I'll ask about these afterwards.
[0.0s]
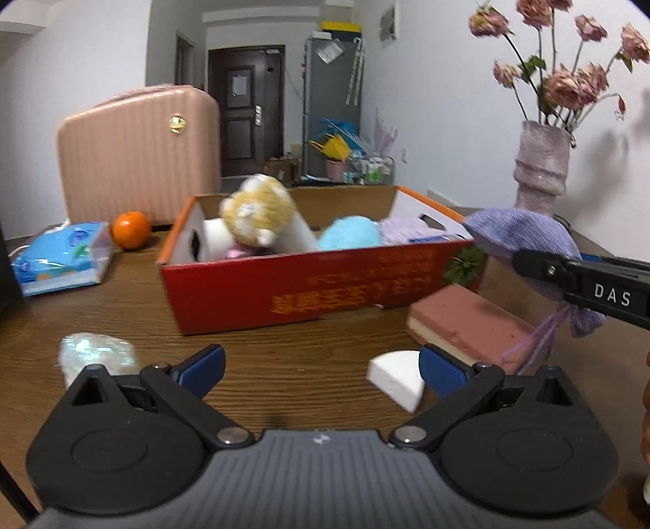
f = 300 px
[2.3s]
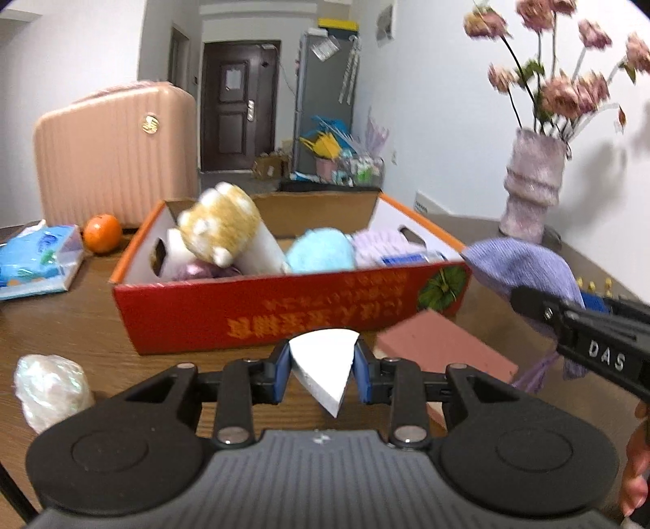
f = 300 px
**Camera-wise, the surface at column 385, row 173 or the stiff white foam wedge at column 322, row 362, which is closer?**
The stiff white foam wedge at column 322, row 362.

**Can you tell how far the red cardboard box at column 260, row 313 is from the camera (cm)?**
22.9 centimetres.

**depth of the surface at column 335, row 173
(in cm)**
240.4 centimetres.

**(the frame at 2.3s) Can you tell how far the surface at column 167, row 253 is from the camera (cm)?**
32.2 centimetres.

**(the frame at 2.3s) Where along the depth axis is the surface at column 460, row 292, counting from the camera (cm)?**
29.1 centimetres.

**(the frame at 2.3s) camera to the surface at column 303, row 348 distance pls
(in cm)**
13.9 centimetres.

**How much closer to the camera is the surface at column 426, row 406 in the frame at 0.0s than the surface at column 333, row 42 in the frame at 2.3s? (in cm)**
211.8 centimetres.

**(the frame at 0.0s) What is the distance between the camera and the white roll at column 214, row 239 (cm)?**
31.6 centimetres.

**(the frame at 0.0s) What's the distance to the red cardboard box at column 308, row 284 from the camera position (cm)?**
25.1 centimetres.

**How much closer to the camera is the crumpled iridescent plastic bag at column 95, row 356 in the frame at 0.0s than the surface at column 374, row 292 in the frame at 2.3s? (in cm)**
11.0 centimetres.

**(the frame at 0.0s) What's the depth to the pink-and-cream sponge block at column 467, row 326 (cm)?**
21.8 centimetres.

